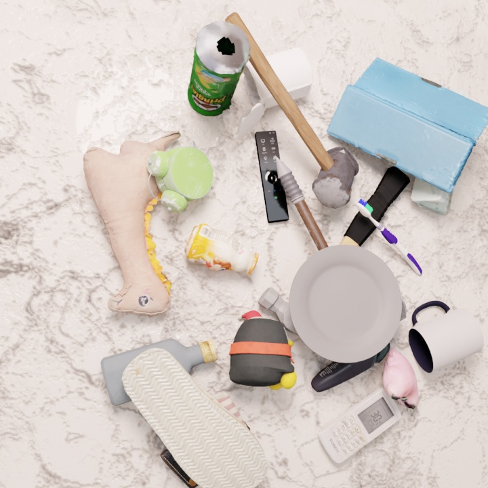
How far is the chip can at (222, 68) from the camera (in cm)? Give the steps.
Edges: (226, 21), (211, 115)
Physical size parallel to the image plane ≈ 13.7 cm
Size in the image = √((226 − 211)² + (115 − 21)²) = 95 px
Focal length ≈ 620 px
Distance = focal length × physical size / size in the image = 620 × 13.7 / 95 = 89.4 cm
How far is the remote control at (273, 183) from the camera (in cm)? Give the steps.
Edges: (264, 131), (278, 222)
Physical size parallel to the image plane ≈ 15.0 cm
Size in the image = √((278 − 264)² + (222 − 131)²) = 92 px
Distance = focal length × physical size / size in the image = 620 × 15.0 / 92 = 101.1 cm
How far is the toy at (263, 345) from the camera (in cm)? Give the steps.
Edges: (256, 311), (256, 387)
Physical size parallel to the image plane ≈ 11.5 cm
Size in the image = 387 − 311 = 76 px
Distance = focal length × physical size / size in the image = 620 × 11.5 / 76 = 93.8 cm
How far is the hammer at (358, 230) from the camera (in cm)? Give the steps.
Edges: (271, 311), (408, 175)
Physical size parallel to the image plane ≈ 31.7 cm
Size in the image = √((408 − 271)² + (311 − 175)²) = 193 px
Distance = focal length × physical size / size in the image = 620 × 31.7 / 193 = 101.8 cm
